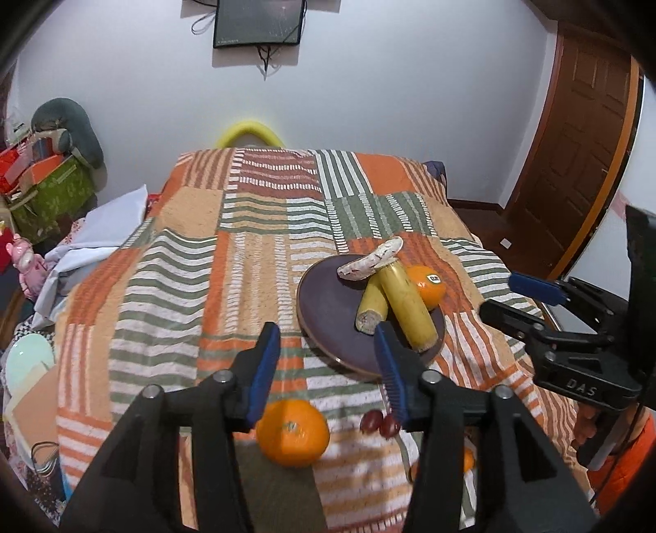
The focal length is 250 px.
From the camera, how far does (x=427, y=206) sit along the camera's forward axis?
509mm

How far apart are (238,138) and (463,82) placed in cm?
137.9

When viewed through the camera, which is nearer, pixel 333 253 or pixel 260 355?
pixel 260 355

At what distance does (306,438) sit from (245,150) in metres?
0.587

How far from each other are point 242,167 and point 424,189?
41.7 cm

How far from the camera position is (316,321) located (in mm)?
272

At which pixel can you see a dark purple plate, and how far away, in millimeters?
[328, 303], 303 millimeters

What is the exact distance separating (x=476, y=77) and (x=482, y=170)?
763 mm

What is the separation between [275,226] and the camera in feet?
1.364

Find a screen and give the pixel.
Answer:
[258,22]

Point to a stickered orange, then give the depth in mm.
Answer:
(429, 284), 291 mm

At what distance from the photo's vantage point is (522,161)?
1512 millimetres

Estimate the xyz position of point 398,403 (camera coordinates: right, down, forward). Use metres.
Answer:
(0.021, 0.042, 0.066)

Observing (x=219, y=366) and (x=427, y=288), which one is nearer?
(x=219, y=366)

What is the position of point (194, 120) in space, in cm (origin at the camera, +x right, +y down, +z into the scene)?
(-67.4, -71.6, 97.5)

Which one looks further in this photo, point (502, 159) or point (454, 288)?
point (502, 159)

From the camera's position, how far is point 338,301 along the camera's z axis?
12.22 inches

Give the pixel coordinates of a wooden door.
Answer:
(574, 163)

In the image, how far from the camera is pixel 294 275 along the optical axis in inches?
13.61

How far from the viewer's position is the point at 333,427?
0.672ft

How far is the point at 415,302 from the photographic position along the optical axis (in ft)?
0.854
